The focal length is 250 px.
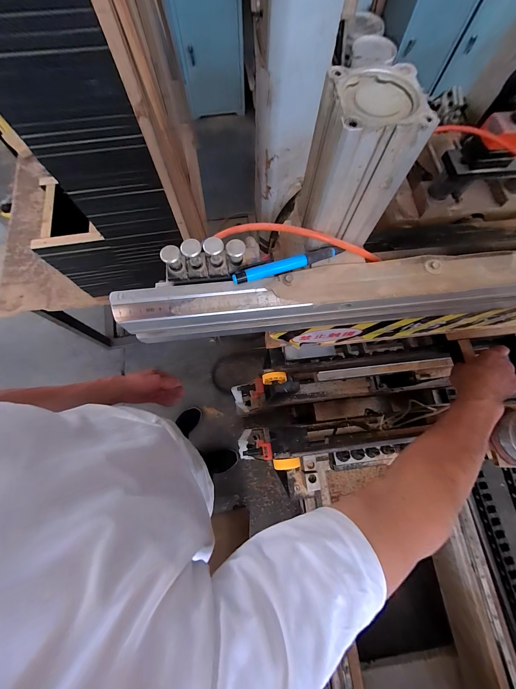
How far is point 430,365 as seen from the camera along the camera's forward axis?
0.661m

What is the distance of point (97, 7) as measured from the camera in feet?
0.977

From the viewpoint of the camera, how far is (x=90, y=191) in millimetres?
515

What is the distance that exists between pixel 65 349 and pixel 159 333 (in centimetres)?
188.3

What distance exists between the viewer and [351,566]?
19.7 centimetres

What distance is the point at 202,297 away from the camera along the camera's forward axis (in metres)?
0.259

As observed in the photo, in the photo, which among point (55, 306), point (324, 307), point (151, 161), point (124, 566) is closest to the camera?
point (124, 566)

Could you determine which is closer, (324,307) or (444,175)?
(324,307)

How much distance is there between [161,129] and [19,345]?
6.597 feet

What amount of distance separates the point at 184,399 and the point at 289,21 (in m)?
1.457

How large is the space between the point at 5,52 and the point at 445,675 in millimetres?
2251

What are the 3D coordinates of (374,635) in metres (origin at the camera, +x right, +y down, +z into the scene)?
(0.449, 1.116, 0.975)

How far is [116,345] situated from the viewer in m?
1.449

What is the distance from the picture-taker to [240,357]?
1.548 meters

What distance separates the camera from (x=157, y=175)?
1.646 feet

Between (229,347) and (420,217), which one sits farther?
(229,347)

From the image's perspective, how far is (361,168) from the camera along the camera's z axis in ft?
0.618

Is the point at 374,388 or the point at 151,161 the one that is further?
the point at 374,388

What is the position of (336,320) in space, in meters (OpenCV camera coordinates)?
(0.101, -0.032, 0.328)

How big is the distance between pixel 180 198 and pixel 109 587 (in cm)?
63.3

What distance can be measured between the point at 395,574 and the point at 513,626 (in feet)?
5.741

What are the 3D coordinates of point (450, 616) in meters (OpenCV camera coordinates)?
(0.910, 1.281, 1.196)

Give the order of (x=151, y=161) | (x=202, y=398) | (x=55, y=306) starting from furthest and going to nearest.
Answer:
(x=202, y=398)
(x=55, y=306)
(x=151, y=161)
